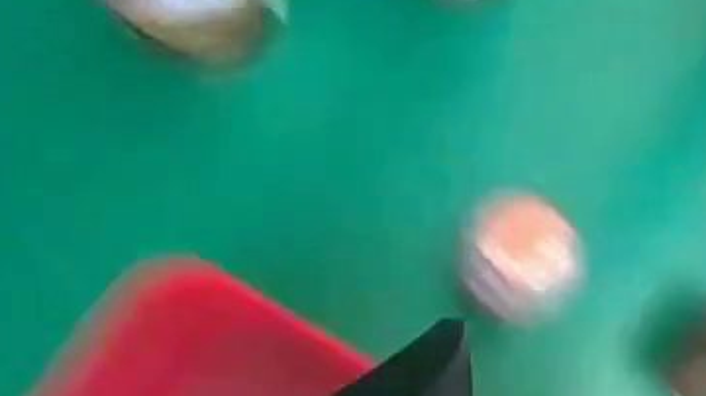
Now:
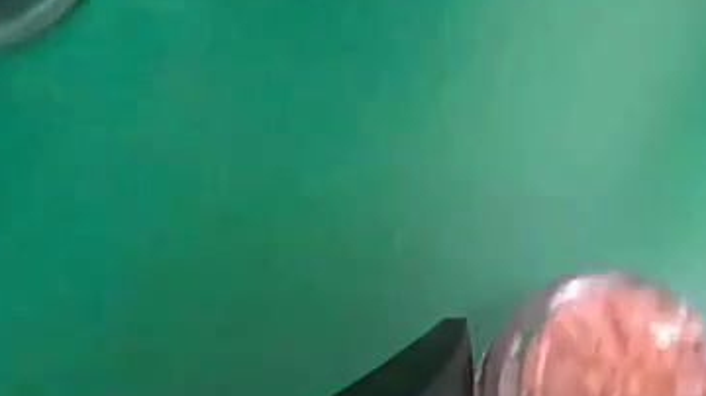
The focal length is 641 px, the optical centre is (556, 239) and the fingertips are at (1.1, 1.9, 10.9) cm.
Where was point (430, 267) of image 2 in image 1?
[447, 270]
